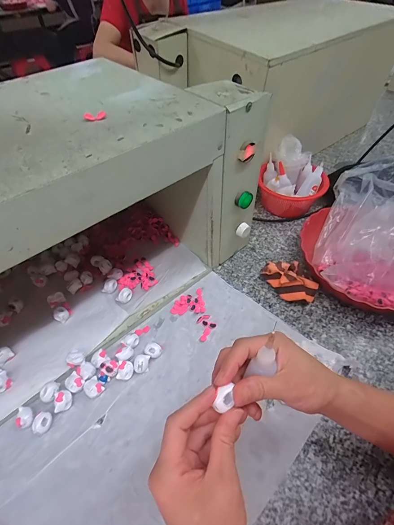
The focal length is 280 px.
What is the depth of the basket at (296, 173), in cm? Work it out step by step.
Edge pixels: (262, 205), (311, 157)
Real size ≈ 15.1 cm
Apparent size = sqrt((311 - 262)^2 + (205 - 157)^2) = 69 px
Depth = focal length * real size / apparent size = 280 * 15.1 / 69 = 61.3 cm
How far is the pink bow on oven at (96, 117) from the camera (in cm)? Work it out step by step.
Edge pixels: (83, 118), (106, 115)
Real size ≈ 2.5 cm
Apparent size = sqrt((106 - 83)^2 + (118 - 115)^2) = 23 px
Depth = focal length * real size / apparent size = 280 * 2.5 / 23 = 30.4 cm
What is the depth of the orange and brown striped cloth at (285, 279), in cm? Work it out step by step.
Edge pixels: (270, 261), (311, 302)
Real size ≈ 10.2 cm
Apparent size = sqrt((311 - 270)^2 + (302 - 261)^2) = 58 px
Depth = focal length * real size / apparent size = 280 * 10.2 / 58 = 49.2 cm
